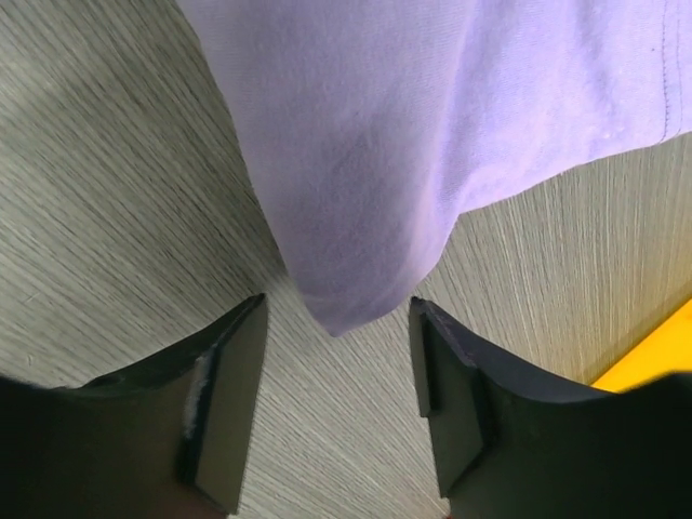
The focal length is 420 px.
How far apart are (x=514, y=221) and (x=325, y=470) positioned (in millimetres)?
162

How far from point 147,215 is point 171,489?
0.254 ft

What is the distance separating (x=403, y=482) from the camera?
10.84 inches

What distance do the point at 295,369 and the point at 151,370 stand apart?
10.2 centimetres

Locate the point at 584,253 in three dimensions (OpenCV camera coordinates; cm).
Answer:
(14.2, -0.3, 25.2)

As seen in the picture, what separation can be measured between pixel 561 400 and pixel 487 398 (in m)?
0.02

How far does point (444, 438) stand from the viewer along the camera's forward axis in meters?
0.11

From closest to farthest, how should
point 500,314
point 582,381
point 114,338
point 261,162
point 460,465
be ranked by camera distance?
point 460,465 < point 261,162 < point 114,338 < point 500,314 < point 582,381

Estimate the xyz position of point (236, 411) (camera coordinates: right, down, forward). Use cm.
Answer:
(-2.9, 3.9, 10.8)

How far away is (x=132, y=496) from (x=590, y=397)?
2.75 inches

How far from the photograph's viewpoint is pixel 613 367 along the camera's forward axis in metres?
0.36

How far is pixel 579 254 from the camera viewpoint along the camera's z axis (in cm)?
24.9

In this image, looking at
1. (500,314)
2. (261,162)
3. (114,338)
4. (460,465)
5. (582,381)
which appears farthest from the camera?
(582,381)

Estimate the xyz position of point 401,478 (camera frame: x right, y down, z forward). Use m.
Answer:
(0.035, 0.141, 0.271)

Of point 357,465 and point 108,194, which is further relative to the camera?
point 357,465

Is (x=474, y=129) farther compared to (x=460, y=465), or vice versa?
(x=474, y=129)

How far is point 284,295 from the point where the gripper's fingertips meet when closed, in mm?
24

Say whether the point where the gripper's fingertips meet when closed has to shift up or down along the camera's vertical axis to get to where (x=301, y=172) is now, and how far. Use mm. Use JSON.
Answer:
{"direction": "up", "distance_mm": 41}

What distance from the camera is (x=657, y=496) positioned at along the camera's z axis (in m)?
0.04

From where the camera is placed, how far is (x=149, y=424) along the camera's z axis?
6.2 cm

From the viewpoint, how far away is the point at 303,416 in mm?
196

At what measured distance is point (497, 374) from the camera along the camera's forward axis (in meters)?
0.08

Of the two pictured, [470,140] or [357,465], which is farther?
[357,465]

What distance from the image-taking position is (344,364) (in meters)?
0.19

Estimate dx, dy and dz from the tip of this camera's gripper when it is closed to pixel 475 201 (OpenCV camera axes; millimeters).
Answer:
(49, -39, 5)

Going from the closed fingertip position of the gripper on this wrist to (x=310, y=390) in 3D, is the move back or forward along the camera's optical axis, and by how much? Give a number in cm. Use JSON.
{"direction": "forward", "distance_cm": 4.1}

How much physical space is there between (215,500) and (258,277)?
74mm
